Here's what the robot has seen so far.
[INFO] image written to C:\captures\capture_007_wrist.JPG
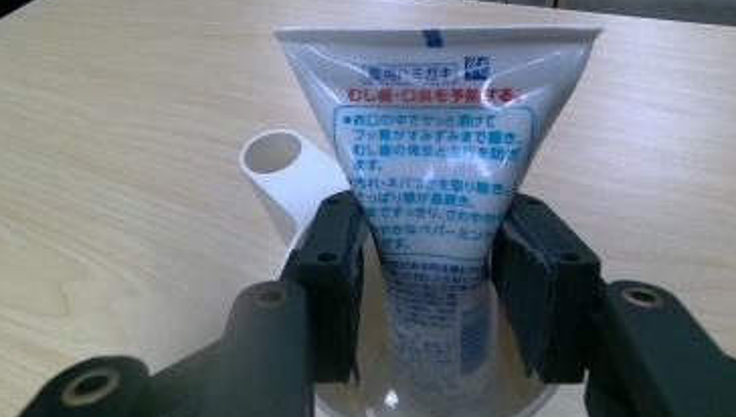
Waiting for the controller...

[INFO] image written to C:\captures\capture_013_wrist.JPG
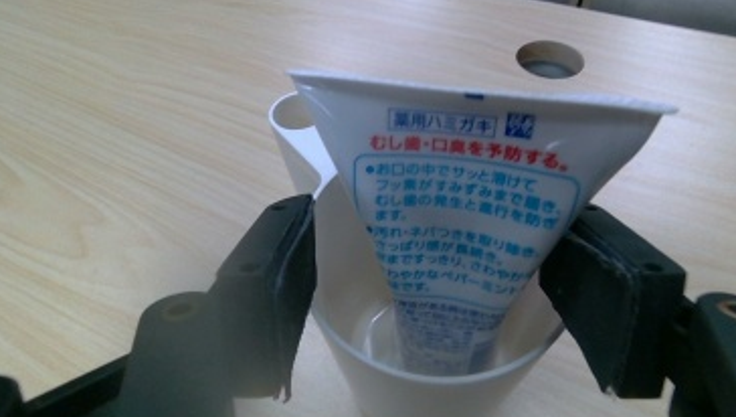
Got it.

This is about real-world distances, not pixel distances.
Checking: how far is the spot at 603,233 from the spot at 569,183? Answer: roughly 1.9 cm
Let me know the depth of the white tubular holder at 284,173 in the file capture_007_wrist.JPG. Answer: roughly 13.9 cm
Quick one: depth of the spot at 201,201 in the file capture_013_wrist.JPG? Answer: roughly 26.3 cm
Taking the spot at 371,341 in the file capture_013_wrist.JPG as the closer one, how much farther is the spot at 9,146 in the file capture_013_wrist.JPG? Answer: roughly 12.0 cm
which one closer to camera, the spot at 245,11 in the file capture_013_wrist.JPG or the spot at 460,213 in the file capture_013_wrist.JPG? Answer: the spot at 460,213 in the file capture_013_wrist.JPG
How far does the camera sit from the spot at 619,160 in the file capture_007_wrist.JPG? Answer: roughly 25.0 cm
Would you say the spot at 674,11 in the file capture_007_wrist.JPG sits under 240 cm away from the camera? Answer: yes
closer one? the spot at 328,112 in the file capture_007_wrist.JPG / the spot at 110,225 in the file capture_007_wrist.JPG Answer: the spot at 328,112 in the file capture_007_wrist.JPG
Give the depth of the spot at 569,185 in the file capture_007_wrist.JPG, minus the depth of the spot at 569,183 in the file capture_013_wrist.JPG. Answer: 18.0 cm
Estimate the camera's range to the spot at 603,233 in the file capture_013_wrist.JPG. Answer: roughly 7.6 cm
